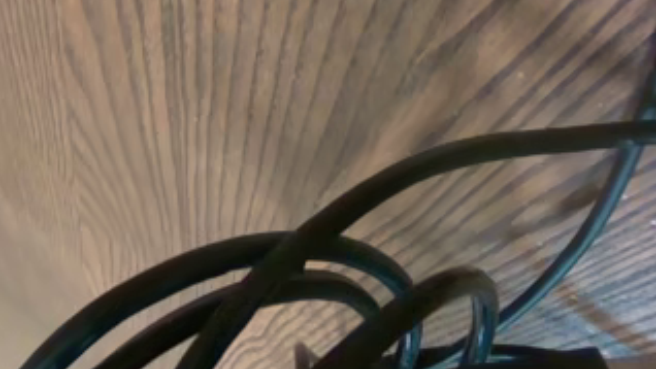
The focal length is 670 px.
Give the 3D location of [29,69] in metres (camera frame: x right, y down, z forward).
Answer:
(-0.135, -0.053, 0.288)

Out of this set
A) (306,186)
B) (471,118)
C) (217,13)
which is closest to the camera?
(471,118)

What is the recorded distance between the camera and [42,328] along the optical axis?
0.821m

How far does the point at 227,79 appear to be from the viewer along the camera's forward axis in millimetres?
212

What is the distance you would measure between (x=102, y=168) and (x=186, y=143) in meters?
0.088

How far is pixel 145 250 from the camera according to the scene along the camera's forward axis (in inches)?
14.84

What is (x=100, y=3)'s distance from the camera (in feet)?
0.719

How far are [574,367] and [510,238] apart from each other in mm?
79

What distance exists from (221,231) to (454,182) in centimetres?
13.8

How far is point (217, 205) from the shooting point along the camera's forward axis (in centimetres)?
28.1

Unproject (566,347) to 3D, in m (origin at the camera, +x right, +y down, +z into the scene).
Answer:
(0.072, 0.051, 0.221)

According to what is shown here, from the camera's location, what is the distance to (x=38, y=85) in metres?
0.297

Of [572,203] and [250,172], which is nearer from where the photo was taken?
[572,203]

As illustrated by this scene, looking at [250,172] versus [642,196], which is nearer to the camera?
[642,196]

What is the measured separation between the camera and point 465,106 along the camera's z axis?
0.554 ft

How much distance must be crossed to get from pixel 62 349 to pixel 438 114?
11.2 cm

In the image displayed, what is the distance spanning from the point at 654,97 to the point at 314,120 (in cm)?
9.1

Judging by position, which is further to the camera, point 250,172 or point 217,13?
point 250,172

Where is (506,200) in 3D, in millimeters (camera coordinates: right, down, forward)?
(45, 5, 186)

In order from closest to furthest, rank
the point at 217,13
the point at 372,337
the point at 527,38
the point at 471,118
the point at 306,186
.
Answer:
the point at 372,337 < the point at 527,38 < the point at 471,118 < the point at 217,13 < the point at 306,186

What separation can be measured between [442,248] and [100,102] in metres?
0.152

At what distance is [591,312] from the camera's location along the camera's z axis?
201 mm

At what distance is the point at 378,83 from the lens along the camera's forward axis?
179 mm
